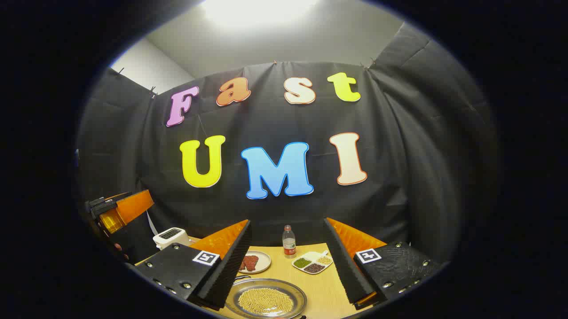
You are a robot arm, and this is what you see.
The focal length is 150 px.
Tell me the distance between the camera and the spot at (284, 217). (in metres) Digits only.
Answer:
0.706
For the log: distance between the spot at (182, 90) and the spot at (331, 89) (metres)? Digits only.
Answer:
1.133
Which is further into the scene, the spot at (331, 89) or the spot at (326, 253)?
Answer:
spot at (331, 89)
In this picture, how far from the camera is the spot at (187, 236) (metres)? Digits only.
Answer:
0.552
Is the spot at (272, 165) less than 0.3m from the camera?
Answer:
No.
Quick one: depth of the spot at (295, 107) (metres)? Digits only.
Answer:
0.751
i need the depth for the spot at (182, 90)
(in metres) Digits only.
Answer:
0.777
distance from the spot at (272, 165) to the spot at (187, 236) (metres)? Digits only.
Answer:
0.684
